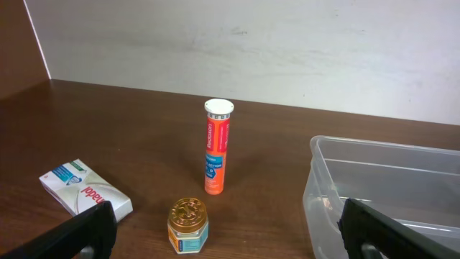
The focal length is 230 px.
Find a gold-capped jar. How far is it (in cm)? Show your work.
Location: (187, 216)
Endpoints: (168, 226), (208, 224)
Size in pixels = sqrt((208 - 168)^2 + (226 - 224)^2) = 40 px
True size ≈ 4.0 cm
Distance = focal length * true size / size in pixels = 230 * 4.0 / 40 = 23.0 cm
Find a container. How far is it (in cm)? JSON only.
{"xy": [218, 106], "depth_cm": 27.7}
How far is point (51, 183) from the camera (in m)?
0.290
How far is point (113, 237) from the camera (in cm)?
9.5
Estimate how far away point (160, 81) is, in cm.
63.2
